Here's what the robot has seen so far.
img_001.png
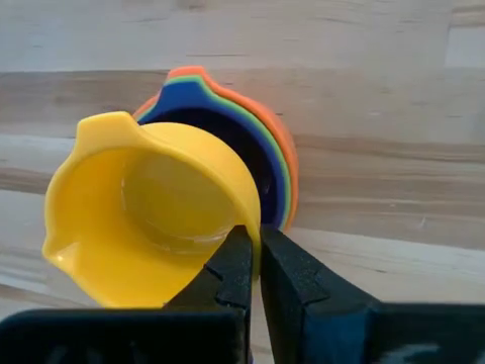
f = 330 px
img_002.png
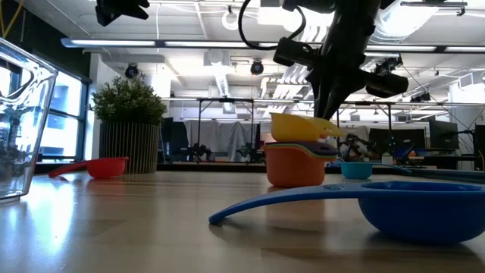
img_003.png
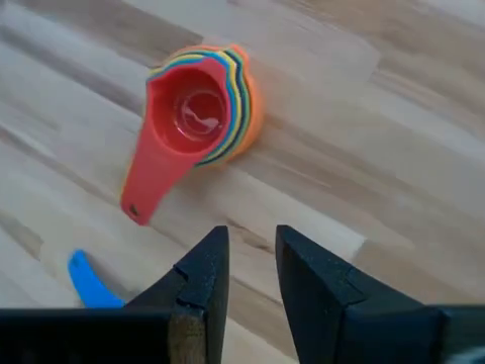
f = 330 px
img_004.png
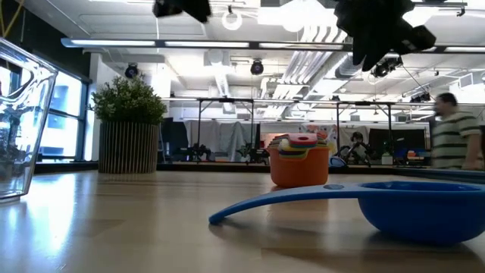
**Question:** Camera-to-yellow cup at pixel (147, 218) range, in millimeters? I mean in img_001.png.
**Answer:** Around 139 mm

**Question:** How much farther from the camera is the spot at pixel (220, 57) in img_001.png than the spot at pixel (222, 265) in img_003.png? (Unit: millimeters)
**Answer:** 105 mm

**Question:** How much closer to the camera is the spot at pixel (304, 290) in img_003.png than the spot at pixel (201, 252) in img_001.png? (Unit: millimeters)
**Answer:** 59 mm

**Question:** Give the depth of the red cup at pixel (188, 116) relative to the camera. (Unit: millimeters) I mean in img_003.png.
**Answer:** Around 239 mm

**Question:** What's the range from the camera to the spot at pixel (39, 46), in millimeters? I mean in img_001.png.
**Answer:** Around 208 mm

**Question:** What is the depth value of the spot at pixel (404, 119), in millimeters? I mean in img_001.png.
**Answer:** Around 167 mm

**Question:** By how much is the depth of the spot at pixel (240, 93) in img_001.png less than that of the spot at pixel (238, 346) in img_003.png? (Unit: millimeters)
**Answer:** 130 mm

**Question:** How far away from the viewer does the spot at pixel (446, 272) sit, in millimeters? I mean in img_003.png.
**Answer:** Around 254 mm

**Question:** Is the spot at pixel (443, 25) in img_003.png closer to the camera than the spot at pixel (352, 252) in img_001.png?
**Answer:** No

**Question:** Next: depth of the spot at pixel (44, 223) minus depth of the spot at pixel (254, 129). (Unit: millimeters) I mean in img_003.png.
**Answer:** Around 120 mm

